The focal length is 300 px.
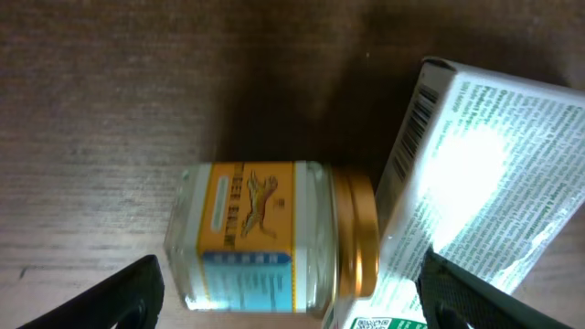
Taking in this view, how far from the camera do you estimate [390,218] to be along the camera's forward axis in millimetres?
83

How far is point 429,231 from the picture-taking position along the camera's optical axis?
84 mm

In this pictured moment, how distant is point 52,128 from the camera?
9.8 centimetres

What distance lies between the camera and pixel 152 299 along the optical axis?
89 millimetres

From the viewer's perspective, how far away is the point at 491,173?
2.97 inches

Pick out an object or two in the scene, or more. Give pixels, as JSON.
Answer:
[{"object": "yellow-labelled glass jar", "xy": [265, 238]}]

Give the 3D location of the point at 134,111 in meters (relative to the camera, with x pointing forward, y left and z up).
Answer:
(0.095, 0.051, 0.017)

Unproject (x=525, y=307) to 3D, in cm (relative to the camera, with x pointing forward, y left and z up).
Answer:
(6.1, -4.8, -3.0)

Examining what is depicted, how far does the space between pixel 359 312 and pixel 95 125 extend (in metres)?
0.108

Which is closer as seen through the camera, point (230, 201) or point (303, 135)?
point (230, 201)

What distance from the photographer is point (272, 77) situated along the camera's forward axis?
90 mm

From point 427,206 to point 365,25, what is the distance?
5.3cm

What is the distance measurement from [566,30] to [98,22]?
0.133m

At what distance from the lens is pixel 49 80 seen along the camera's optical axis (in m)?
0.091

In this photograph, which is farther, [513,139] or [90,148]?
[90,148]

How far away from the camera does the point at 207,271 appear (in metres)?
0.072

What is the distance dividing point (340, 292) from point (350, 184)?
0.028 metres

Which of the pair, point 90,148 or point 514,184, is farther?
point 90,148
